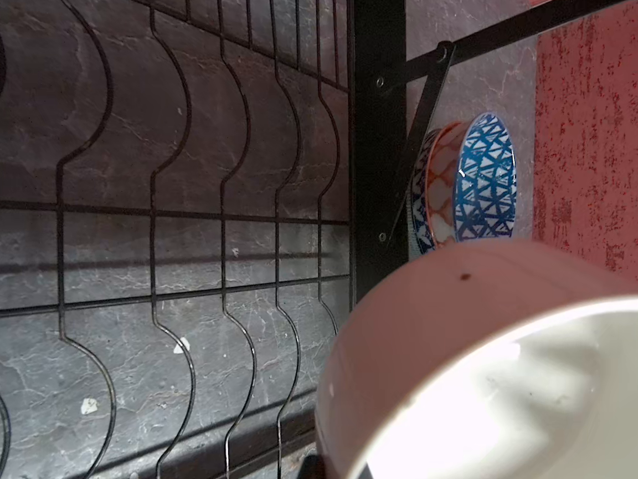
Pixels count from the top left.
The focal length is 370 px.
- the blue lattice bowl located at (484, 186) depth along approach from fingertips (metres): 0.26
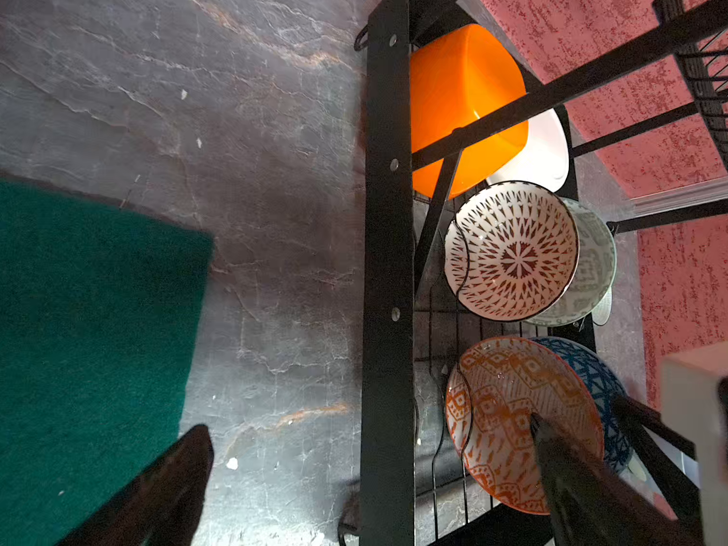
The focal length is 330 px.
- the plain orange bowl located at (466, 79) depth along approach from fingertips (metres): 0.18
